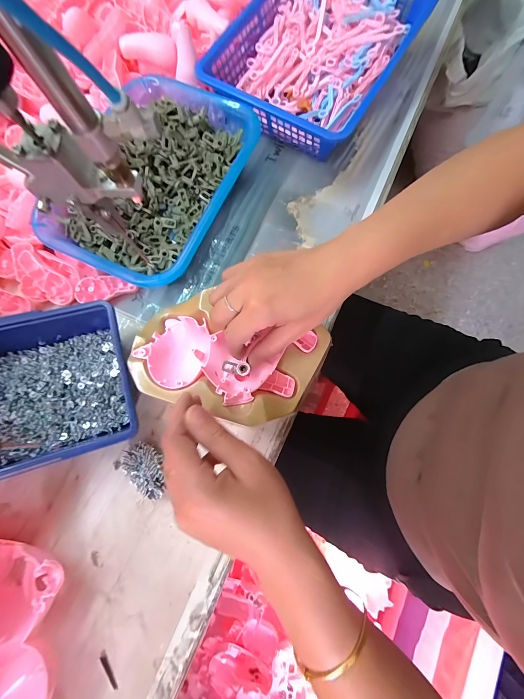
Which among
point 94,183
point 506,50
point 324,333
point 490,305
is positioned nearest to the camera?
point 94,183

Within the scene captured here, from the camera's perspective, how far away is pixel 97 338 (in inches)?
12.63

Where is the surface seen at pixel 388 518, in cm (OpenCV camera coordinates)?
(16.3, 21.8, 37.4)

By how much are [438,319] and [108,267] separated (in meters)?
1.163

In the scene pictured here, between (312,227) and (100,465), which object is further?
(312,227)

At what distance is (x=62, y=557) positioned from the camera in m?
0.279

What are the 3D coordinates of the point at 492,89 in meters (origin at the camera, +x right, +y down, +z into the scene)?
(0.652, -0.733, 0.823)

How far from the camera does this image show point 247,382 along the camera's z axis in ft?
0.977

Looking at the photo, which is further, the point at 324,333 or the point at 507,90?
the point at 507,90

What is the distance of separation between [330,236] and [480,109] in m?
0.934

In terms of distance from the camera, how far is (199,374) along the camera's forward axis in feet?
0.930

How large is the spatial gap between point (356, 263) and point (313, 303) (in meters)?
0.045

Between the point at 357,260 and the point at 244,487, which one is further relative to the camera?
the point at 357,260

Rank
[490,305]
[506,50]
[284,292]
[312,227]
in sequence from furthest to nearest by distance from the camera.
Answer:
[490,305]
[506,50]
[312,227]
[284,292]

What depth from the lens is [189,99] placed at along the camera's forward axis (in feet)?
1.185

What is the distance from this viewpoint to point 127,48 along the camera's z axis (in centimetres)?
35.5

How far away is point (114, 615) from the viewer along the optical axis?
0.274 metres

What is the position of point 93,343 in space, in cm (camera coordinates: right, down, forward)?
(-18.6, -0.6, 32.1)

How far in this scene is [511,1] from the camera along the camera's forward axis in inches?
31.34

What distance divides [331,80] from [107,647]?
68.8cm

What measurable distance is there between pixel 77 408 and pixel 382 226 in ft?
1.130

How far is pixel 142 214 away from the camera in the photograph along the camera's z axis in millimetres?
354

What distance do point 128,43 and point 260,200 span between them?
238mm
